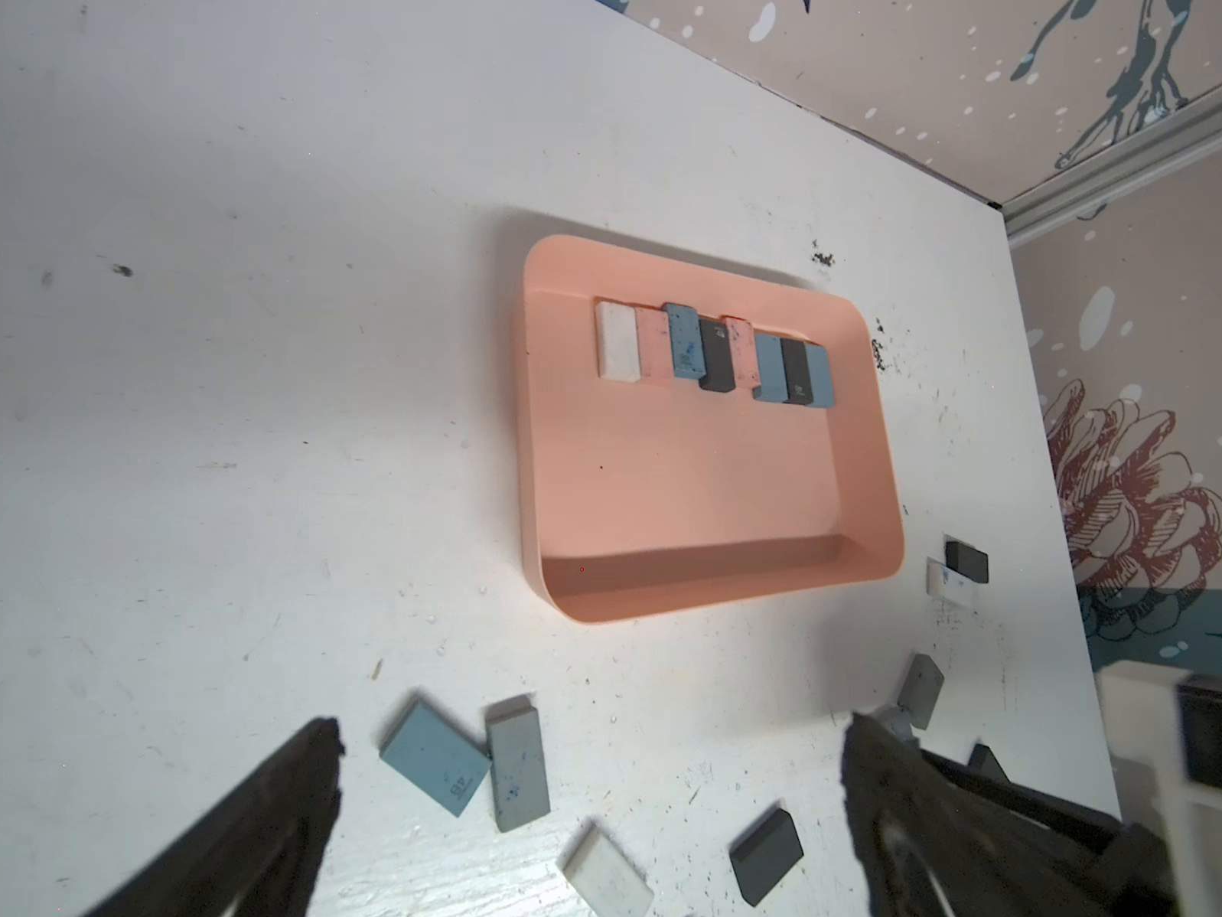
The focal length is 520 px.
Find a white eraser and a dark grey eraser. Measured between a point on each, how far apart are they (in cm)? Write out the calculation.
White eraser: at (607, 876), depth ≈ 25.0 cm
Dark grey eraser: at (767, 855), depth ≈ 29.4 cm
Offset across the image ≈ 9.6 cm
Depth offset = 29.4 - 25.0 = 4.4 cm
Distance = sqrt(offset across the image^2 + depth offset^2) = sqrt(9.6^2 + 4.4^2) = 10.6 cm
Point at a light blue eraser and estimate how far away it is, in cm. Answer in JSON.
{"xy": [435, 755], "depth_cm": 22.6}
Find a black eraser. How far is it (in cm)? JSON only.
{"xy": [966, 559], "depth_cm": 43.8}
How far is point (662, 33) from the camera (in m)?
0.426
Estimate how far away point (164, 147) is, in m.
0.232
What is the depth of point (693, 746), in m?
0.297
